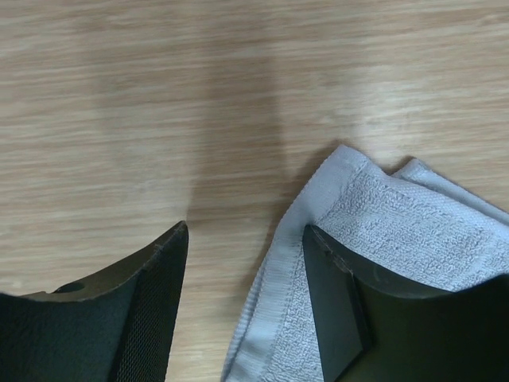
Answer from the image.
Q1. fingers to the light grey rectangular towel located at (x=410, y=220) how far
A1. The fingertips are 7.6 centimeters from the light grey rectangular towel.

